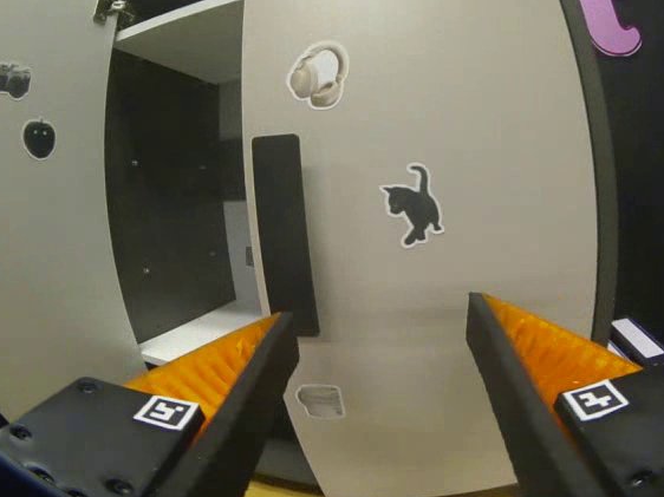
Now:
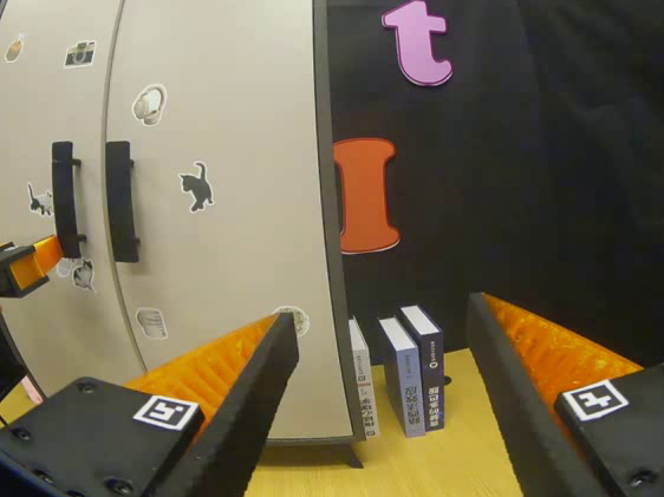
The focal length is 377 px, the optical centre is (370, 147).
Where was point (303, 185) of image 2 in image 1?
[576, 189]
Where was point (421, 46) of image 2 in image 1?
[605, 12]
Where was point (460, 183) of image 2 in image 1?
[663, 171]
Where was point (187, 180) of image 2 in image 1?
[396, 194]
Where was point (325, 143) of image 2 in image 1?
[599, 121]
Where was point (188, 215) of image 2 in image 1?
[400, 251]
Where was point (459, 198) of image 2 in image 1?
[662, 189]
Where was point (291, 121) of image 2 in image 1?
[551, 92]
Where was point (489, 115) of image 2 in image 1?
out of view
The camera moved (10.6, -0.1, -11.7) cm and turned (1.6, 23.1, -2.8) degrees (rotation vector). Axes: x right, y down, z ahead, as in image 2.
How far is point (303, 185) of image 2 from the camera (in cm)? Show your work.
In image 1: (576, 189)
Lens distortion: too large to triangulate
Estimated depth ~ 37.9 cm
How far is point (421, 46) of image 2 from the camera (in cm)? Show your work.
In image 1: (605, 12)
Lens distortion: too large to triangulate
Estimated depth ~ 104.7 cm
